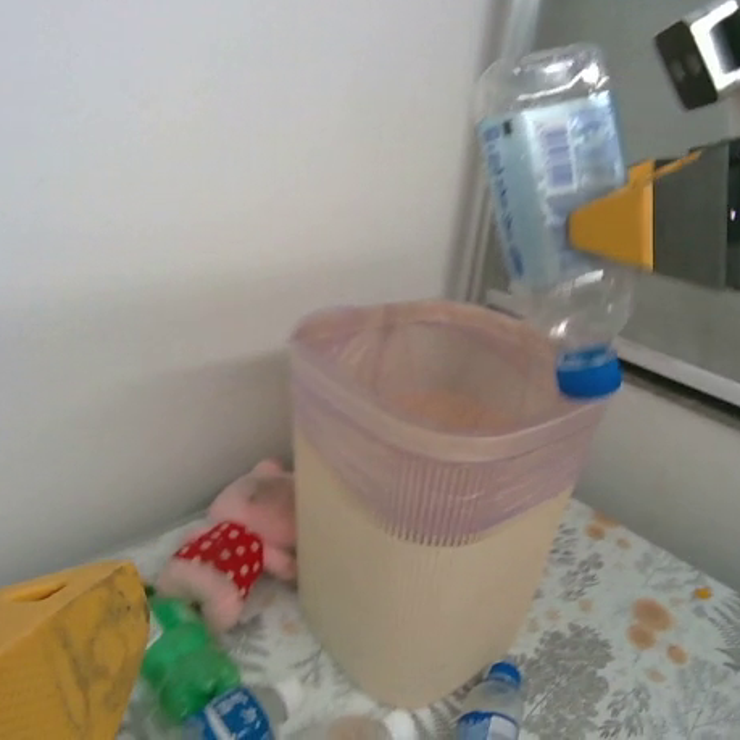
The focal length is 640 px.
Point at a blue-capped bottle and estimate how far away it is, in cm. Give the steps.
Location: (548, 120)
Opposite edges: (533, 54), (599, 396)
Size in pixels = √((599 − 533)² + (396 − 54)²) = 348 px
True size ≈ 16.3 cm
Distance = focal length × true size / size in pixels = 640 × 16.3 / 348 = 30.0 cm
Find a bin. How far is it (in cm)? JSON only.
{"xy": [440, 442], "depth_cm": 43.2}
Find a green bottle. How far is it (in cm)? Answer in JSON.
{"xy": [186, 668], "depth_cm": 51.5}
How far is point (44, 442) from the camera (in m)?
0.632
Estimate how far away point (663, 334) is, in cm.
89.3
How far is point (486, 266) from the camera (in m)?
1.059
